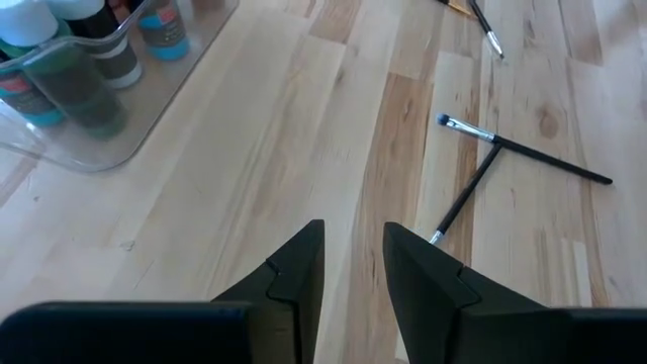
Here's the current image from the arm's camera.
Input: What direction, left or right, puts the gripper in line with the white cap @ column 27, row 20?
Output: Left, that's it.
Input: how far do I still have to push forward to be even with the white cap @ column 27, row 20
Output: 8.1 centimeters more.
